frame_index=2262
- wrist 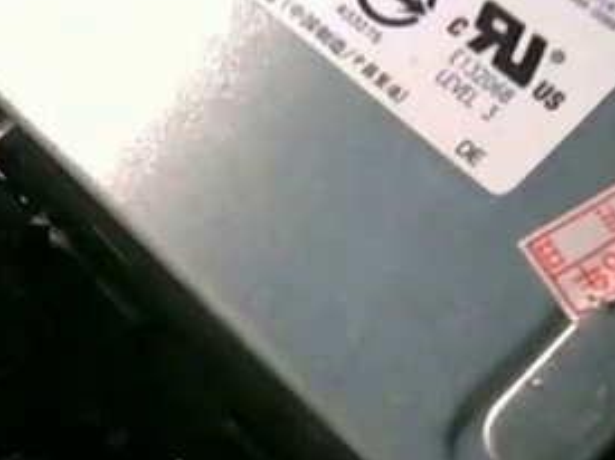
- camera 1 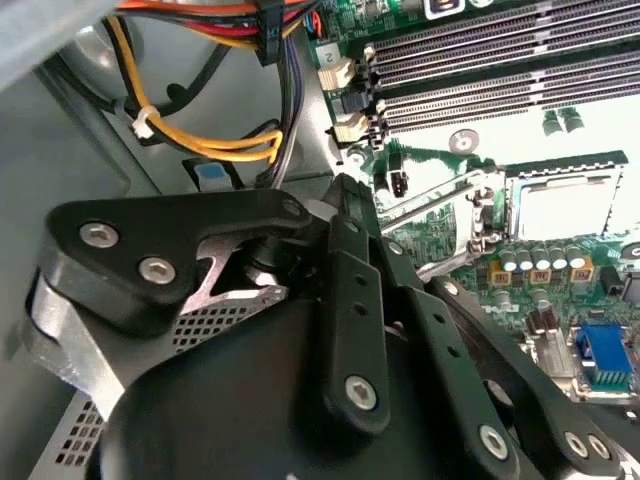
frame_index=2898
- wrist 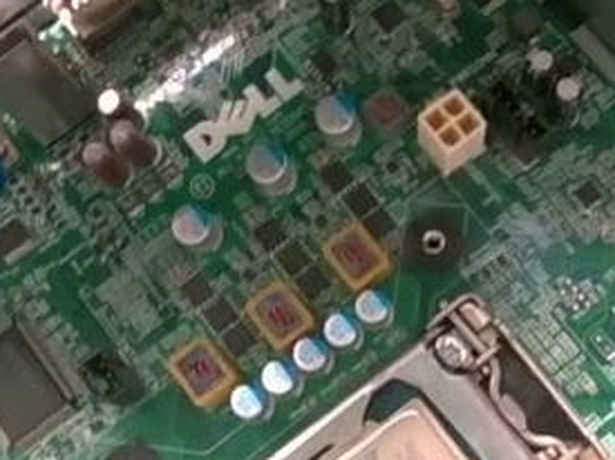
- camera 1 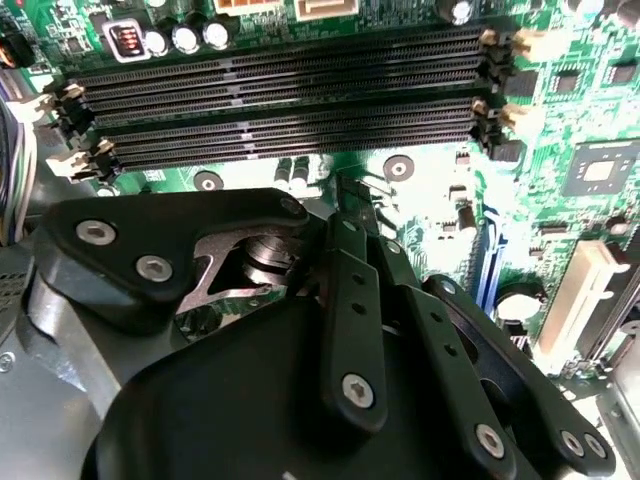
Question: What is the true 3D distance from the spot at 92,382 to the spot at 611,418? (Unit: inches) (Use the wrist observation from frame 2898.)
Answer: Roughly 3.9 inches.

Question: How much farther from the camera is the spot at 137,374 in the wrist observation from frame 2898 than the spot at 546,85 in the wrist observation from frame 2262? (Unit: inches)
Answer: 4.5 inches.

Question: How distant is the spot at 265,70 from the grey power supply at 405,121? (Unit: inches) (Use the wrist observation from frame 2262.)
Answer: Roughly 0.4 inches.

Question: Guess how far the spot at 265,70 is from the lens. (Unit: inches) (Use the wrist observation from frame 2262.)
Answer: Roughly 2.6 inches.

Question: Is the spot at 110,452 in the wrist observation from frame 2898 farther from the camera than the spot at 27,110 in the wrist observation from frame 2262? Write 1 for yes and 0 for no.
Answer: 1

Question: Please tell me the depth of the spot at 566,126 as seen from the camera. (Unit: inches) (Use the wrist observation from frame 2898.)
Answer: Roughly 7.0 inches.

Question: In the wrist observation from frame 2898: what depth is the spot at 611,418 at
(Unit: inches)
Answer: Roughly 6.4 inches.

